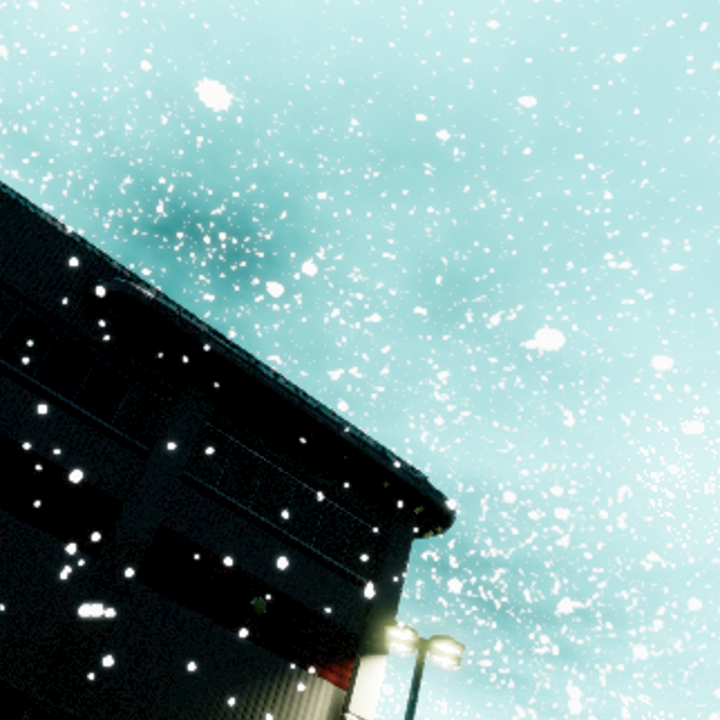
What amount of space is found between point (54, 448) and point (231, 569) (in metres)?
5.62

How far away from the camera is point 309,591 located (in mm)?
20255

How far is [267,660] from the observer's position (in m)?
18.8

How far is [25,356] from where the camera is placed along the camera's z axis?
16.8 m

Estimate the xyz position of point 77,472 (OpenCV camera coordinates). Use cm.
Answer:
(-260, 103, 629)

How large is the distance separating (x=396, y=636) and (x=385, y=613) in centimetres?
72

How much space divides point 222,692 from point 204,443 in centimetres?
612

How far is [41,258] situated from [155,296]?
3.13m

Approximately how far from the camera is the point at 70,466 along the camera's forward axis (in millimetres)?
16689

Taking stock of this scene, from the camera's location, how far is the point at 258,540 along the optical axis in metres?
19.6

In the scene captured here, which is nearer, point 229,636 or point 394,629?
point 229,636

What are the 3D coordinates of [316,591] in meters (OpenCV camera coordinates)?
(-1.39, 6.43, 20.41)

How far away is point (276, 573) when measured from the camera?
64.7ft

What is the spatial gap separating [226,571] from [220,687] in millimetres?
2693

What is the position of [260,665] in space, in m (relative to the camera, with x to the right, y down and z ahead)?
(-2.70, 7.78, 18.63)

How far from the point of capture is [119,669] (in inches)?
639

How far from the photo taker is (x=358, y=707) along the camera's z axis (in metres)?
20.0

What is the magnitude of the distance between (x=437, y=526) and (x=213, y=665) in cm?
838

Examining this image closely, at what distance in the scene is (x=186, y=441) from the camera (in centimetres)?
1875
